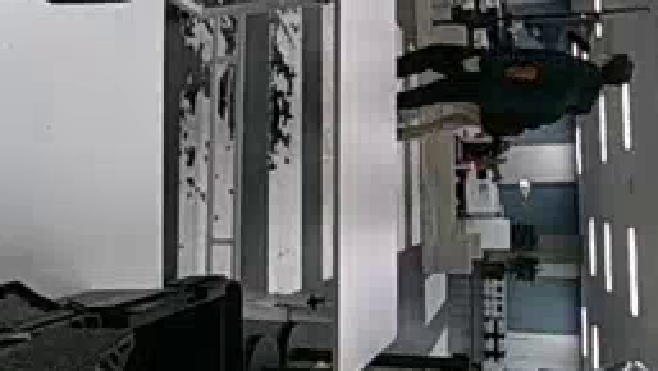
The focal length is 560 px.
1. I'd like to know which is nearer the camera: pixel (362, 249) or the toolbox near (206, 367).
the toolbox near (206, 367)
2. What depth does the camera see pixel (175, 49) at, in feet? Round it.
about 6 feet
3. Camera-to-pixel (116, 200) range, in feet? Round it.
about 2 feet
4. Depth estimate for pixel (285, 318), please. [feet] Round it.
about 5 feet
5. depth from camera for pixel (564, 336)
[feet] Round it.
about 37 feet
